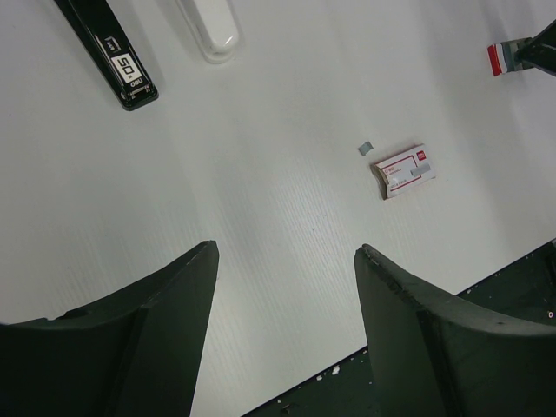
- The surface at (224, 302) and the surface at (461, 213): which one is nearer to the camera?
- the surface at (224, 302)
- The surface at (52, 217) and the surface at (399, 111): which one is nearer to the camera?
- the surface at (52, 217)
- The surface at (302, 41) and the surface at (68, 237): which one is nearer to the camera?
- the surface at (68, 237)
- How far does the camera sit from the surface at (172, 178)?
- 298 mm
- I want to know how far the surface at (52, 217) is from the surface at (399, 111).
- 349 mm
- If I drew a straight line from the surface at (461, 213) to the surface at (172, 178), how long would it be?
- 323 mm
